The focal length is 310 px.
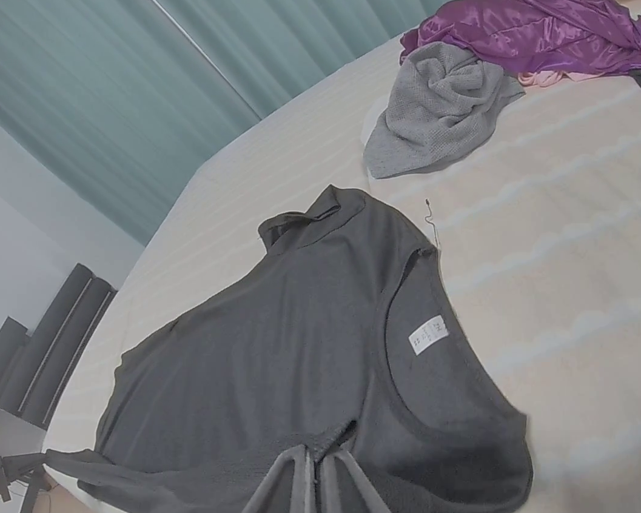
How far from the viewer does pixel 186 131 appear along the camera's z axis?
174.5 cm

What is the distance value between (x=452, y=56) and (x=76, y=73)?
216.1 centimetres

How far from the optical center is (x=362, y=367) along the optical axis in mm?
251

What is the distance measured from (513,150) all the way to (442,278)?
0.18 meters

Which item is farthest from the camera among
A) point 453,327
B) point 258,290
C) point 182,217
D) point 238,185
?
point 182,217

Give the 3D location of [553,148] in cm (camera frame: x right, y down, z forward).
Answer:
(24.6, -11.9, 28.3)

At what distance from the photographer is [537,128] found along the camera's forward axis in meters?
0.32

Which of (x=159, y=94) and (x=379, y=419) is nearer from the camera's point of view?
(x=379, y=419)

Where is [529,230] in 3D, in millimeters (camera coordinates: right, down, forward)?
(181, -26, 245)

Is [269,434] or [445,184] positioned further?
[445,184]

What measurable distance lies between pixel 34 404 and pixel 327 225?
2.30 meters

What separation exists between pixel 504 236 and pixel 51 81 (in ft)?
8.14

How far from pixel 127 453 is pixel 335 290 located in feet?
1.26

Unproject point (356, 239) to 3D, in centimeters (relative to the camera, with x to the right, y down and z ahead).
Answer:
(4.0, -1.9, 35.3)

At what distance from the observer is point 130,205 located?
87.66 inches

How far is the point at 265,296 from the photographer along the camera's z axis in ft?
1.31

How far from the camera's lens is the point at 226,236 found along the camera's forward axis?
63.9 cm

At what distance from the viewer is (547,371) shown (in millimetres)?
170

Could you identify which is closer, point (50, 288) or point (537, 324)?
point (537, 324)

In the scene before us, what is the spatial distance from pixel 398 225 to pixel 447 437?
21.7 cm

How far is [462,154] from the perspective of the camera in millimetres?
353

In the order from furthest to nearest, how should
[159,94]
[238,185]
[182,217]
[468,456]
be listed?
[159,94] > [182,217] > [238,185] > [468,456]

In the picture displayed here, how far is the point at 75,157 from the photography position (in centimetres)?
190.7
